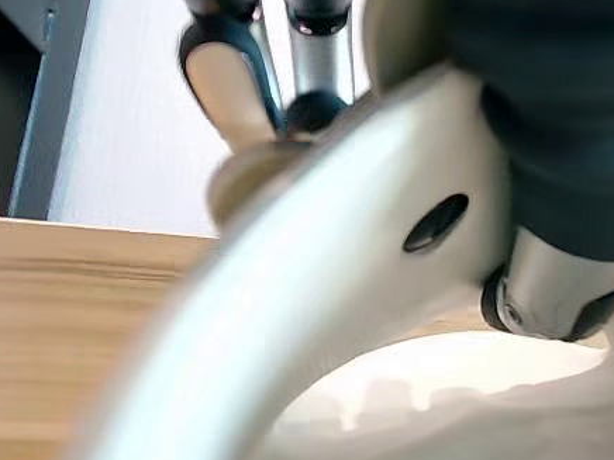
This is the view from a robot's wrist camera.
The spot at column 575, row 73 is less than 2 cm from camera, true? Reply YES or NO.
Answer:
NO
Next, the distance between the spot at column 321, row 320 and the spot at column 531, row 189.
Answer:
about 3.7 cm
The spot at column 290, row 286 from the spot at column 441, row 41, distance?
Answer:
about 3.8 cm
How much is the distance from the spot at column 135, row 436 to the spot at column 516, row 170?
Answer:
about 6.1 cm
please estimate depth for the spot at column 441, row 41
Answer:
about 5.4 cm
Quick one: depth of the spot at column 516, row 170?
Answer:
about 6.1 cm
